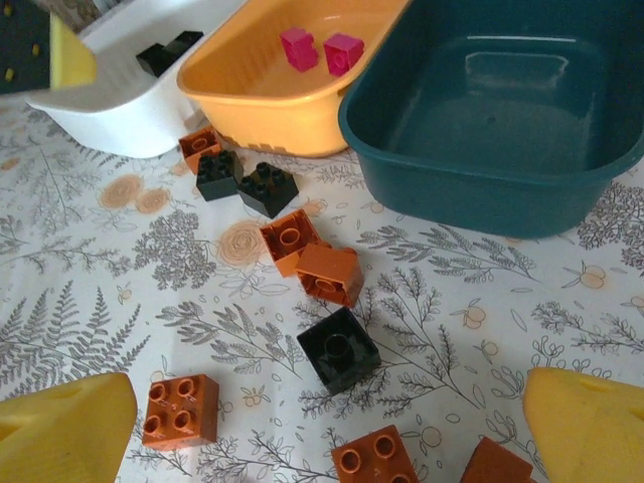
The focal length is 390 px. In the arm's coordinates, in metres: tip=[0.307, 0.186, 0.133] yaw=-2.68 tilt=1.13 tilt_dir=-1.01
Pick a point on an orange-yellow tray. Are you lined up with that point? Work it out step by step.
Orange-yellow tray: pixel (265, 106)
Spot straight below the gripper: (376, 463)
Error right in the image ≈ -0.051 m
Error up in the image ≈ 0.213 m
Image right, in the arm's axes = (cos(yaw), sin(yaw)) = (cos(-2.68), sin(-2.68)) = (-0.895, -0.445)
Image up, in the arm's axes = (-sin(yaw), cos(yaw)) = (0.445, -0.895)
Move = error right × image right + error up × image up = -0.051 × (-0.895, -0.445) + 0.213 × (0.445, -0.895) = (0.140, -0.168) m
New position = tip + move = (0.307, 0.186) + (0.140, -0.168) = (0.447, 0.018) m
Distance to move = √(0.140² + (-0.168)²) = 0.219 m
Lined up (within 0.02 m)? 0.219 ≥ 0.02, so no
